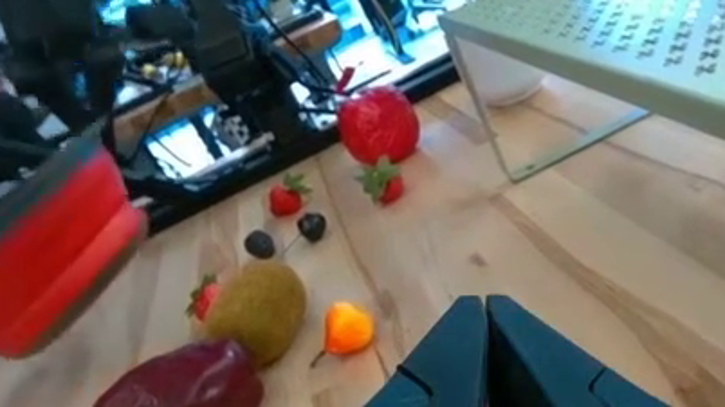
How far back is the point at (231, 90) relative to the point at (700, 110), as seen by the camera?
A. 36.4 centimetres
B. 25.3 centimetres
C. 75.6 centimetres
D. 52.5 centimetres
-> D
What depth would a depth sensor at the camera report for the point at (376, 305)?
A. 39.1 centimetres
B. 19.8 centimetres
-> A
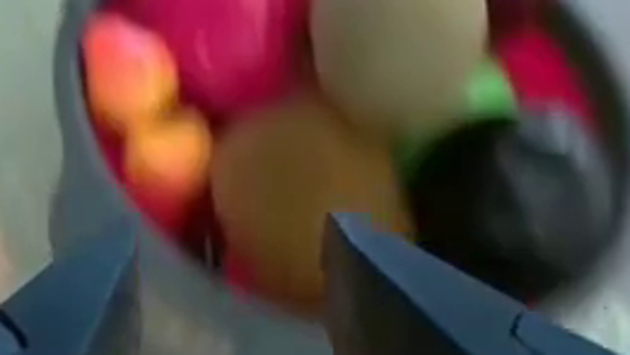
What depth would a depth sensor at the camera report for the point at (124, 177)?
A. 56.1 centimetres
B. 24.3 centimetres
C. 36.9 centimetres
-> B
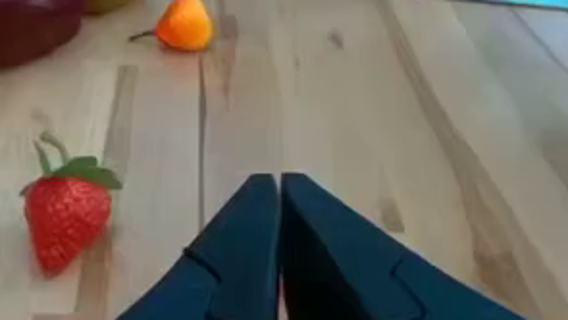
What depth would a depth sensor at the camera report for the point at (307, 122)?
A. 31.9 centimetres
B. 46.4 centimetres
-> A
